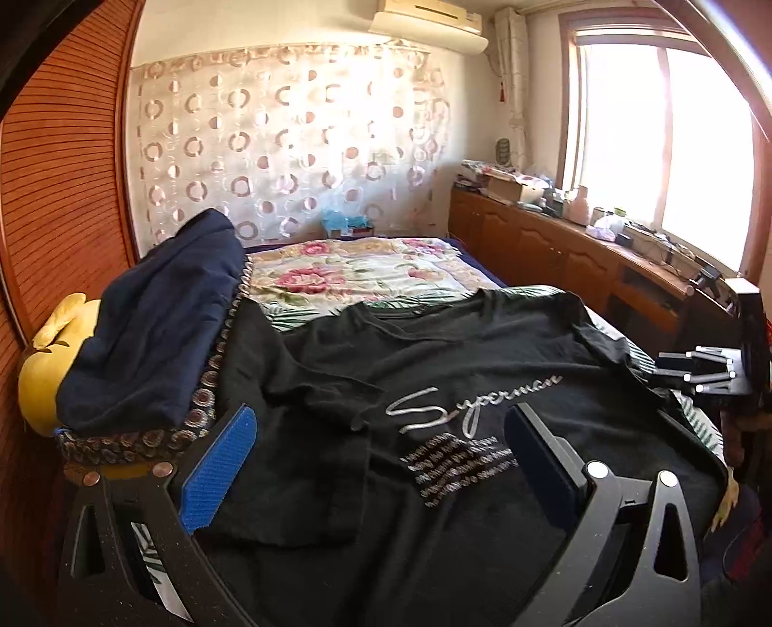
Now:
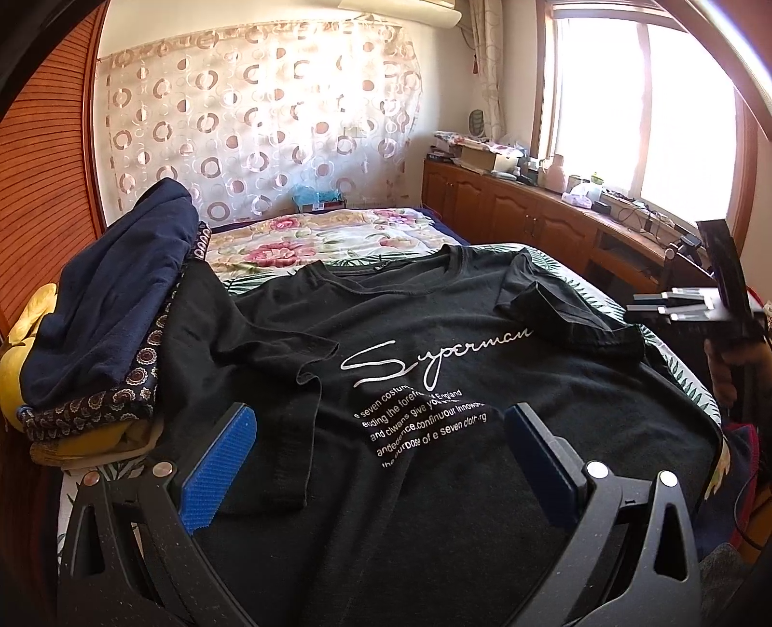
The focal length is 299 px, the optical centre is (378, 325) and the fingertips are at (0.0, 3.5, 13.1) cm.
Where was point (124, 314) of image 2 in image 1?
[176, 352]
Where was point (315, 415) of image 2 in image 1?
[367, 460]
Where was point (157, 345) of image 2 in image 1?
[213, 387]
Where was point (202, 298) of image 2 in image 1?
[254, 341]
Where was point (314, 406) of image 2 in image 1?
[364, 449]
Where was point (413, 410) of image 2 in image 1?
[454, 455]
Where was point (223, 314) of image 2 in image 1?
[273, 356]
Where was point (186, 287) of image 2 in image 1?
[240, 329]
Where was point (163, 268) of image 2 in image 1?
[212, 305]
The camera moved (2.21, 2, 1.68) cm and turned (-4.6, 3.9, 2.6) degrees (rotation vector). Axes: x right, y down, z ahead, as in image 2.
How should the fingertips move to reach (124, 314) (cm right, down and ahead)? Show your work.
In image 1: (176, 352)
Lens distortion: too large to triangulate
Depth ≈ 16.3 cm
Right of the camera ≈ -19.1 cm
Down from the camera ≈ -0.8 cm
Offset = (right, down, depth) - fingertips = (-19.1, -0.8, 16.3) - (0.0, 3.5, 13.1) = (-19.1, -4.3, 3.2) cm
Between the fingers? no
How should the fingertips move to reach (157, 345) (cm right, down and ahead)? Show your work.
In image 1: (213, 387)
Lens distortion: too large to triangulate
Depth ≈ 15.9 cm
Right of the camera ≈ -14.8 cm
Down from the camera ≈ 1.3 cm
Offset = (right, down, depth) - fingertips = (-14.8, 1.3, 15.9) - (0.0, 3.5, 13.1) = (-14.8, -2.2, 2.8) cm
Between the fingers? no
